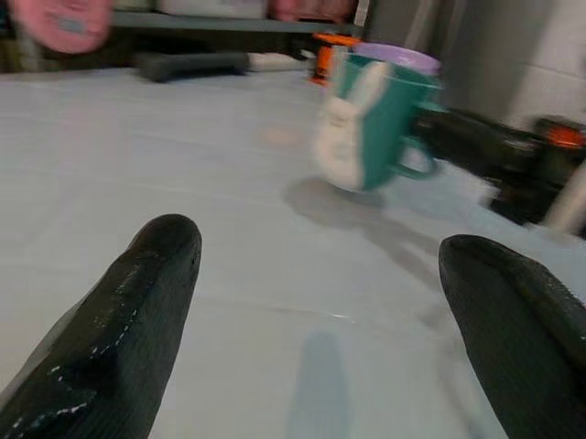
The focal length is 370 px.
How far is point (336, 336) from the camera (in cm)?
20.4
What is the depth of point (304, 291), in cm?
23.0
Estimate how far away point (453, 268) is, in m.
0.094
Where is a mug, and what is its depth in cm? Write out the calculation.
Pixel: (377, 96)
Endpoints: (368, 190), (396, 65)
Apparent size = √((396 - 368)² + (190 - 65)²) = 128 px
Actual size ≈ 10.6 cm
Depth = focal length · actual size / apparent size = 370 · 10.6 / 128 = 30.6 cm
